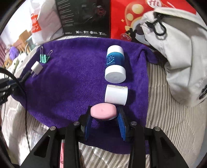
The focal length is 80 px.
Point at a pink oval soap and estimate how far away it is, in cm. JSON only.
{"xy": [103, 111], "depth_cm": 9.4}
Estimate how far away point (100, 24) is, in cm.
18.9
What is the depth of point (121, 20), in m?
0.146
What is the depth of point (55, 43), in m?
0.192
